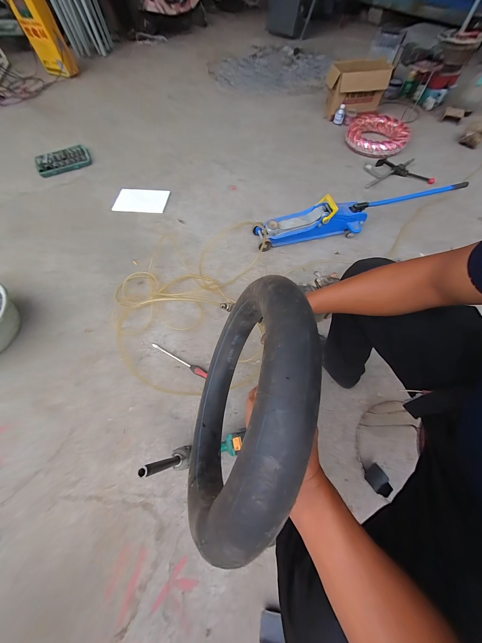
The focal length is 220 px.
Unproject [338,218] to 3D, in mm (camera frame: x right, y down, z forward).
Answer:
(455, -482, 1043)

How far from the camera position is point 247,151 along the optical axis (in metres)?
1.48

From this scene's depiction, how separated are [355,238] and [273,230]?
0.41 metres

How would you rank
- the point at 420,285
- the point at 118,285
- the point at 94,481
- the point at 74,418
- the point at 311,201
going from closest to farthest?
the point at 420,285, the point at 94,481, the point at 74,418, the point at 118,285, the point at 311,201

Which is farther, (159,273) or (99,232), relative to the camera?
(99,232)

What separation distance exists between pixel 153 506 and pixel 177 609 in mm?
226

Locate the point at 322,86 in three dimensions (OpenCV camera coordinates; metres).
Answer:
(0.655, -1.896, 1.797)

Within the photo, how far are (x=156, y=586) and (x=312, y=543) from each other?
63.7cm

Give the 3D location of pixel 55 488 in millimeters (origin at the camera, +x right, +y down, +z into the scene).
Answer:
(-565, 509, 679)

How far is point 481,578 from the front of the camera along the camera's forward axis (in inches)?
12.25

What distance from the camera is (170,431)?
0.75m

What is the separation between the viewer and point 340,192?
1265 mm

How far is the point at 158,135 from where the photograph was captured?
147.9 centimetres

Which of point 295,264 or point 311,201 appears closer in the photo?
point 295,264

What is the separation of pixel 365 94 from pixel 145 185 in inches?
61.99

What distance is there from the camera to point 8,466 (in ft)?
2.31

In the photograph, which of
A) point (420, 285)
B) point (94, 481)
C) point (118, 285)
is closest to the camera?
point (420, 285)

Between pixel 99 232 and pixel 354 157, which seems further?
pixel 354 157

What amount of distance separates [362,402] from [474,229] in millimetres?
1088

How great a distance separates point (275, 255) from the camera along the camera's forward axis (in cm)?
107.2

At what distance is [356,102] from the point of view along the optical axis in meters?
1.49

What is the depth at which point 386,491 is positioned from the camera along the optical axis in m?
0.65

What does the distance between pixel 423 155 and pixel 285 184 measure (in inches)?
33.48
